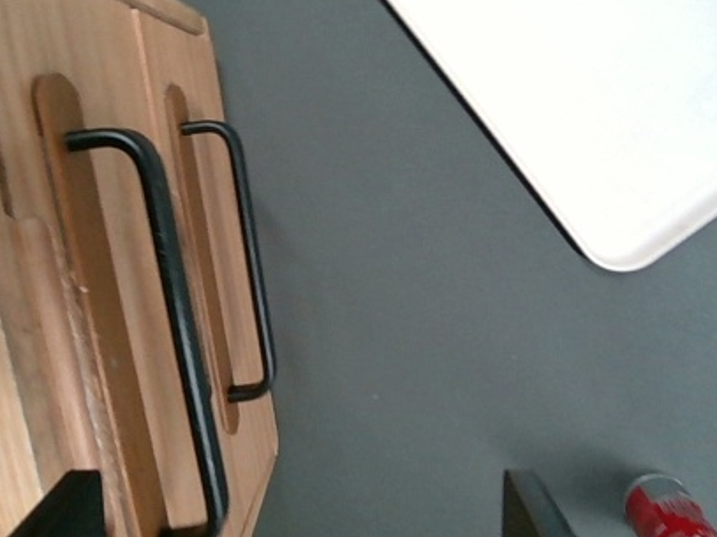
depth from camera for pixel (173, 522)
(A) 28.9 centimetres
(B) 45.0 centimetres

(A)

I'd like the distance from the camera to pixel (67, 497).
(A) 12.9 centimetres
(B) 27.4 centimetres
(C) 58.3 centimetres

(A)

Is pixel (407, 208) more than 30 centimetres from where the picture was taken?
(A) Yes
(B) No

(A)

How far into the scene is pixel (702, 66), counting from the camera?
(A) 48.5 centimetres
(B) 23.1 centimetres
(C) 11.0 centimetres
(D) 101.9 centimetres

(A)

